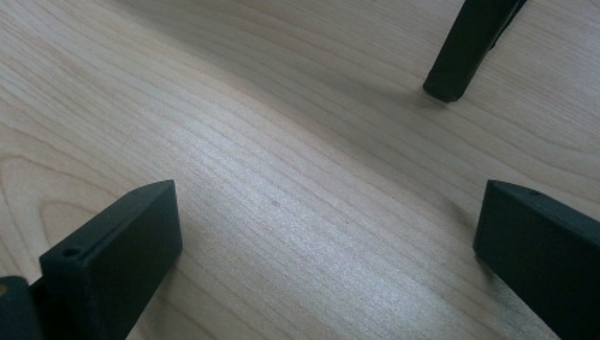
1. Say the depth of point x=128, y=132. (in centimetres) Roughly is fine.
15 cm
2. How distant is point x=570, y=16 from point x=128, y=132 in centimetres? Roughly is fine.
28 cm
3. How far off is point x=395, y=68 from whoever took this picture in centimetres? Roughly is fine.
18 cm
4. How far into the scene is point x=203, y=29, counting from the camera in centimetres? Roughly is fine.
19 cm
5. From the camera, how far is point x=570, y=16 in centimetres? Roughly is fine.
20 cm
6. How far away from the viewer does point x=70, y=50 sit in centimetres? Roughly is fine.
18 cm
